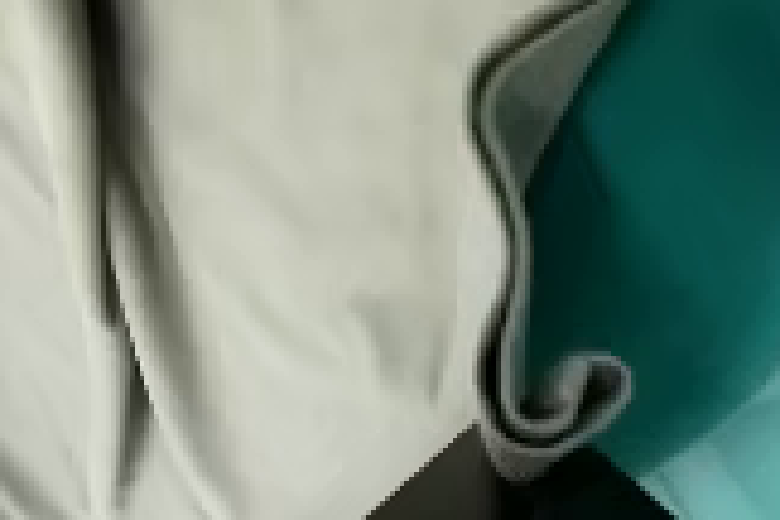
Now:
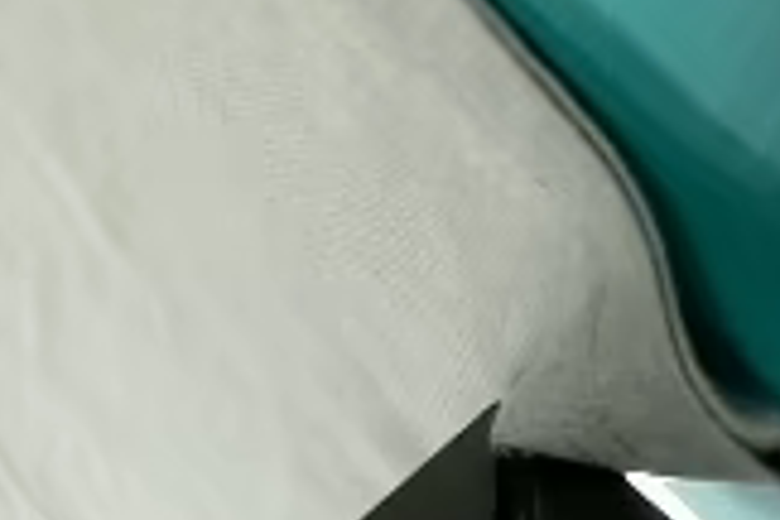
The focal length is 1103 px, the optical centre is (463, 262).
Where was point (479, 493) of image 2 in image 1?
on the gripper
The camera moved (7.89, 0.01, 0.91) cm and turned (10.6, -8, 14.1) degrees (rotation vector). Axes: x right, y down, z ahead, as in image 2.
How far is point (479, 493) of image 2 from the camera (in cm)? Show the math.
In image 1: it moves with the camera, so can't triangulate
Estimated depth ≈ 13.1 cm
